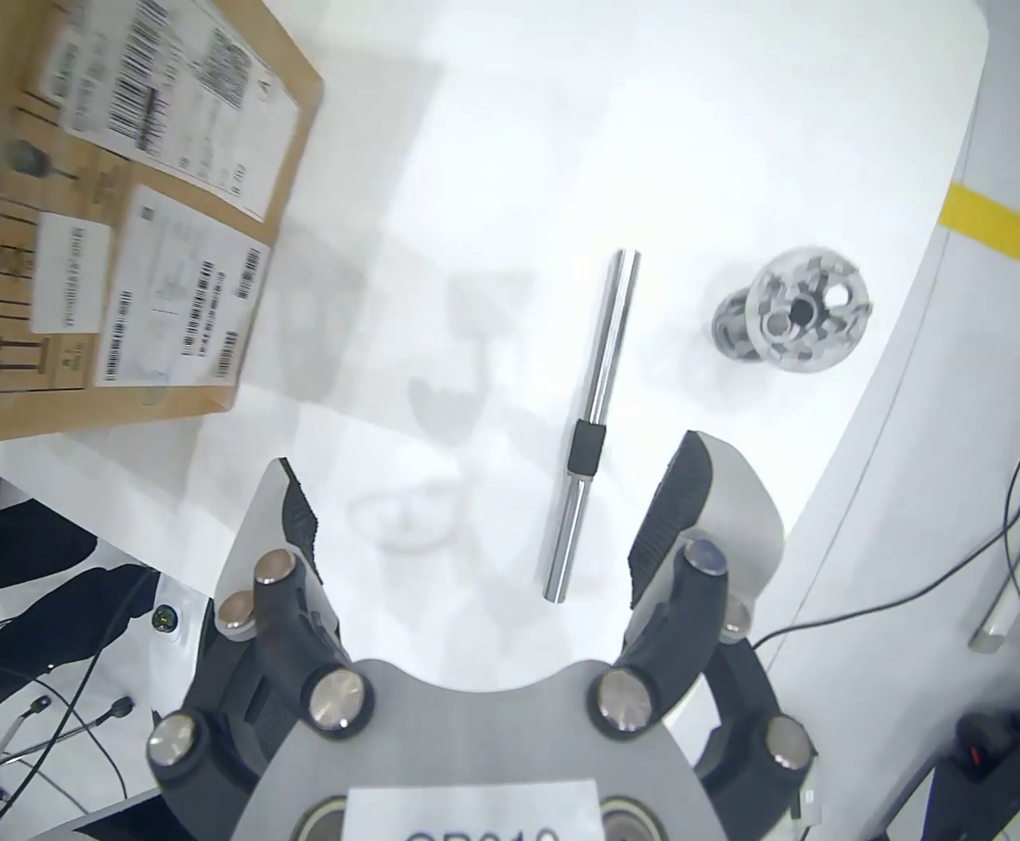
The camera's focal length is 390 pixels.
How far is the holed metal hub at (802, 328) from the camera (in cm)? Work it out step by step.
True size ≈ 6.0 cm
Edge pixels: (757, 272), (833, 366)
Apparent size = √((833 − 757)² + (366 − 272)²) = 121 px
Distance = focal length × true size ÷ apparent size = 390 × 6.0 ÷ 121 = 19.3 cm
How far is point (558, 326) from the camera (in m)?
0.25
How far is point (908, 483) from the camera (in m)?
0.71
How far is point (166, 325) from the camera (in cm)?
20.8
